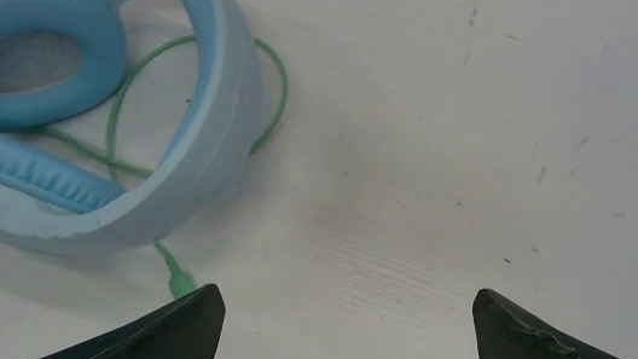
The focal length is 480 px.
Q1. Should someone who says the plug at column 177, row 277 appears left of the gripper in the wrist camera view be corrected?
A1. No

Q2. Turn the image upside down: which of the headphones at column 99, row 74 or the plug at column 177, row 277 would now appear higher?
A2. The plug

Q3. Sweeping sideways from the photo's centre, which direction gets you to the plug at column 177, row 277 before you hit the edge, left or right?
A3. Left

